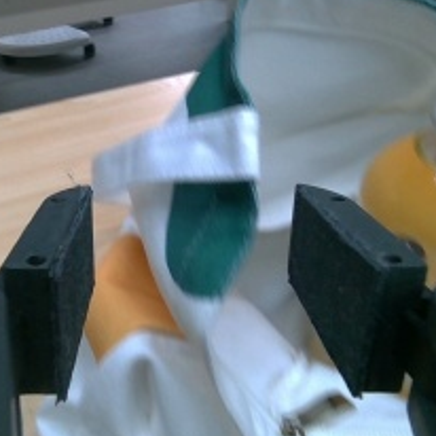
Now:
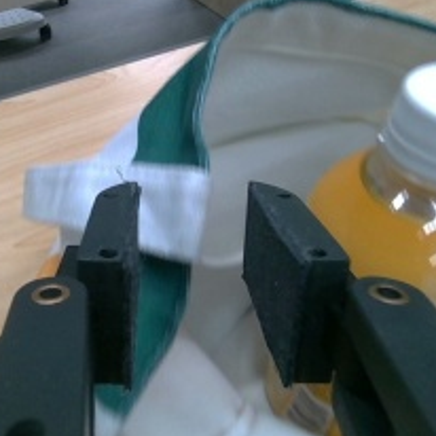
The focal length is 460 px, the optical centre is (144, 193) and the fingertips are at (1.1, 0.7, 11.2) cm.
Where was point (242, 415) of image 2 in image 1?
[296, 362]
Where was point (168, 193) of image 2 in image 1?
[226, 133]
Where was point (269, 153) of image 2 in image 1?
[315, 148]
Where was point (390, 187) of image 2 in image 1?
out of view
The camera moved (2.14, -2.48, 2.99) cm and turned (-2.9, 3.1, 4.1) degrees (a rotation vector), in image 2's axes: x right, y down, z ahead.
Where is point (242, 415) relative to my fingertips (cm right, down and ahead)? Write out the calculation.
Same point in image 1: (296, 362)
Lens distortion: small
With the camera's turn undone = (296, 362) rotated by (2.9, -3.1, -4.1) degrees = (277, 324)
Parallax in y = 324 - 415 = -91 px
Pixels from centre = 324 - 193 = 131 px
Depth = (focal length · move down - pixels from centre · move ahead) / parallax = (460 · (-2.48) - 131 · 2.99) / (-91) = (-1140.8 - 391.69) / (-91) = -1532.49 / (-91) = 16.8 cm
Right of the camera = (x - centre x) · depth / focal length = (242 - 144) · 16.8 / 460 = 3.6 cm
Down from the camera = (y - centre y) · depth / focal length = (415 - 193) · 16.8 / 460 = 8.1 cm
Offset = (right, down, depth) - fingertips = (3.6, 8.1, 16.8) - (1.1, 0.7, 11.2) = (2.5, 7.4, 5.6) cm
Would the fingertips close on that exact spot? no
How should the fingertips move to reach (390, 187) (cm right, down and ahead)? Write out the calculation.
Same point in image 1: out of view, so can't triangulate
Depth ≈ 11.9 cm
Right of the camera = (x - centre x) · depth / focal length = (390 - 144) · 11.9 / 460 = 6.4 cm
Down from the camera = (y - centre y) · depth / focal length = (187 - 193) · 11.9 / 460 = -0.2 cm
Offset = (right, down, depth) - fingertips = (6.4, -0.2, 11.9) - (1.1, 0.7, 11.2) = (5.3, -0.9, 0.7) cm
Would the fingertips close on that exact spot? no
